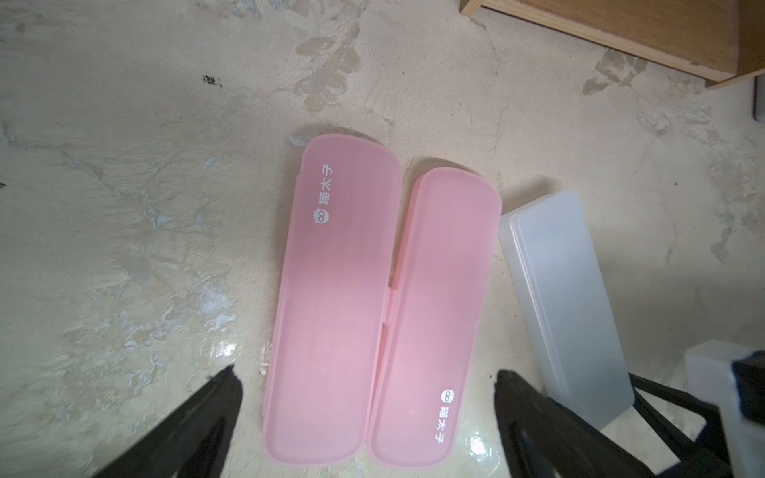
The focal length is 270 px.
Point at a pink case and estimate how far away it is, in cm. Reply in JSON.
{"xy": [338, 301], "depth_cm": 18.6}
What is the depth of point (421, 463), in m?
0.203
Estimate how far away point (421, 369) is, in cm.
20.2
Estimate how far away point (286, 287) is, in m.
0.180
